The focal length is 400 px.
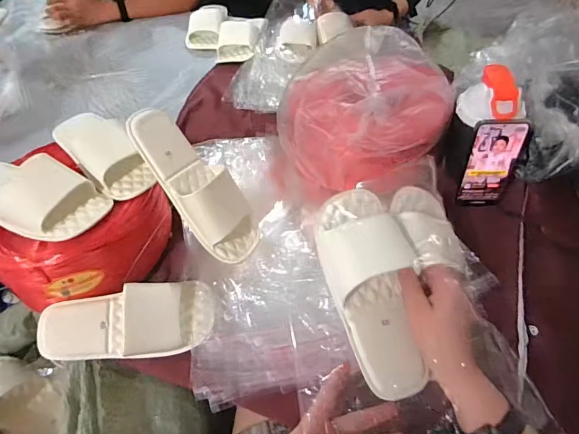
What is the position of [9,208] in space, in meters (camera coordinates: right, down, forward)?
(-0.385, -0.012, 0.551)

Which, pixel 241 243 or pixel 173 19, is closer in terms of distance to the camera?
pixel 241 243

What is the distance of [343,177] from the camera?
0.673 meters

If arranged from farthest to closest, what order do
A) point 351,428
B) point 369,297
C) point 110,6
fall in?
point 110,6 → point 369,297 → point 351,428

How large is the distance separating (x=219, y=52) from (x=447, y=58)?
0.609 m

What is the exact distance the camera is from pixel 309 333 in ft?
1.744

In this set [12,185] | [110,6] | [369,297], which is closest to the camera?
[369,297]

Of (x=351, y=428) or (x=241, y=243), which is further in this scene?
(x=241, y=243)

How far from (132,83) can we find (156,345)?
0.755 meters

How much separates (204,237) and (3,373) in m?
0.492

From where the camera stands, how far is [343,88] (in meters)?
0.657

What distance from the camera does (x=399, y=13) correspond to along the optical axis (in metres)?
1.154

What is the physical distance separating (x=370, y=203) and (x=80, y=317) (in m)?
0.431

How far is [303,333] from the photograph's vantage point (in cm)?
53.3

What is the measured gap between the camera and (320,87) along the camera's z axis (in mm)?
674

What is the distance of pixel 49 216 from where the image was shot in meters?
0.533

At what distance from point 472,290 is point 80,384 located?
1.836 feet

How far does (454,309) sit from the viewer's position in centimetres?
42.1

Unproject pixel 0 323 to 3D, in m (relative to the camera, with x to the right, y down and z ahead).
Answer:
(-0.526, 0.193, 0.727)

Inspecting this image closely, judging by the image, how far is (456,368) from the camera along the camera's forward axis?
0.403 meters

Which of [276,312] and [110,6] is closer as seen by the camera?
[276,312]

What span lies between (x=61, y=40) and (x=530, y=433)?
140.2 cm

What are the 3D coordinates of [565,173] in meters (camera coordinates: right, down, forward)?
(0.481, -0.075, 0.697)
